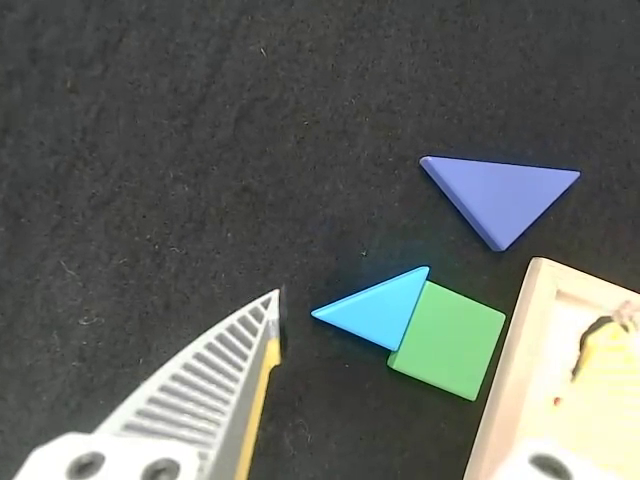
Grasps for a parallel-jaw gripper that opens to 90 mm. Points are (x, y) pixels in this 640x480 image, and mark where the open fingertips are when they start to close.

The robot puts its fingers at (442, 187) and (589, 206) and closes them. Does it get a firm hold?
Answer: No

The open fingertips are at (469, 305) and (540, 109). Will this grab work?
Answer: No

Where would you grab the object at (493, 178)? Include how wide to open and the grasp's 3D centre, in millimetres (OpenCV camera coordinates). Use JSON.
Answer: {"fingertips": [[496, 137], [499, 277]], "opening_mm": 55, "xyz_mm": [74, -11, 179]}

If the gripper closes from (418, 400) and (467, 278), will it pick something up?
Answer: Yes

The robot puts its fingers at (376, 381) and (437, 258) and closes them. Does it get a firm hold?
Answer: Yes

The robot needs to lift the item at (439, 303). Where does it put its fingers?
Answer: [[371, 391], [443, 249]]

